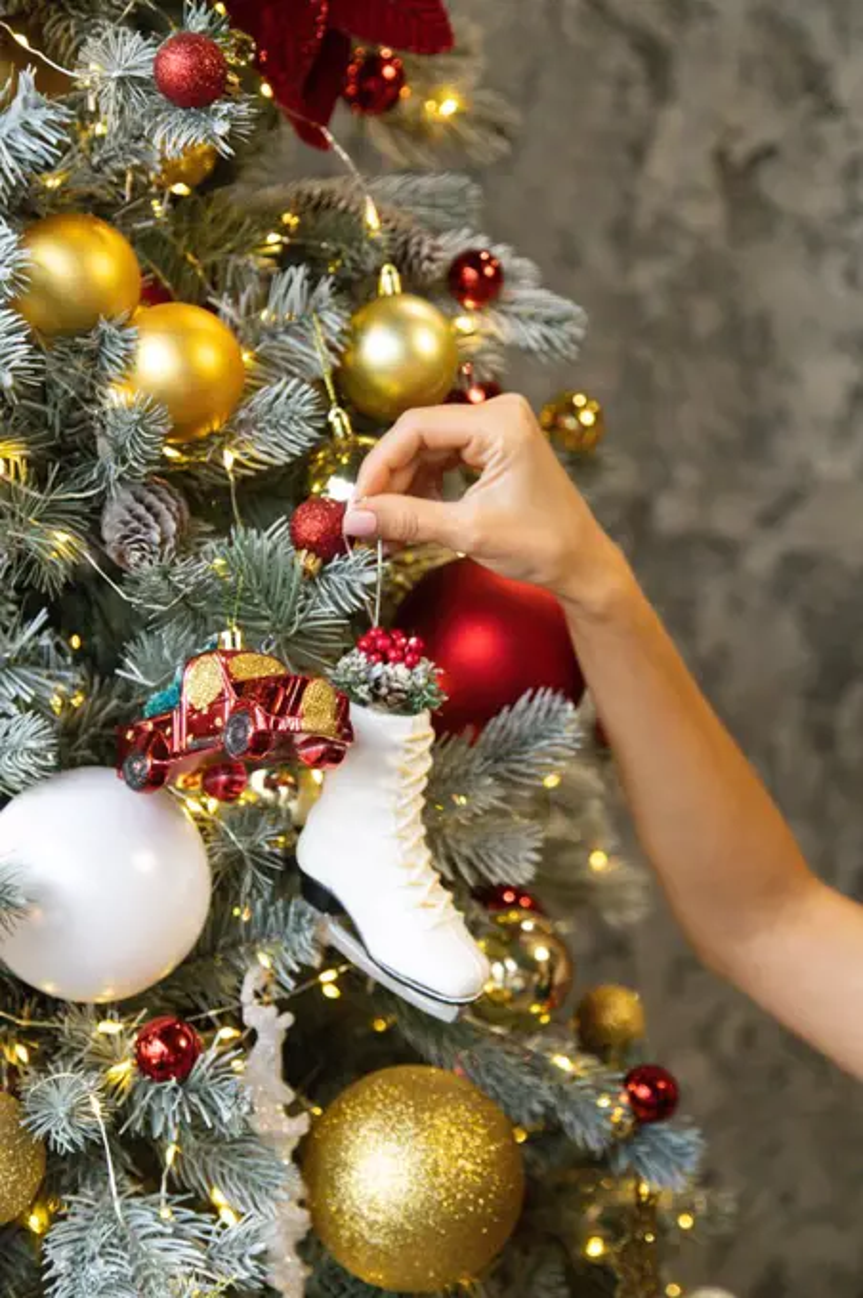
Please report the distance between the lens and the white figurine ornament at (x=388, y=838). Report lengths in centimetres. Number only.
100.6
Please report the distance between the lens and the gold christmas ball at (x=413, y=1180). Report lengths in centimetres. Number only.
106.2
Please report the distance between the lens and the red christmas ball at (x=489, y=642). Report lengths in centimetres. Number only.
112.5
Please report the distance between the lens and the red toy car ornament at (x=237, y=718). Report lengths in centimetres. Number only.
92.7
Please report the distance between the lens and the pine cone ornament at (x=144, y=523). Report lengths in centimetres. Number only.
102.2
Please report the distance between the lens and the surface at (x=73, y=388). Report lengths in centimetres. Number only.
101.3
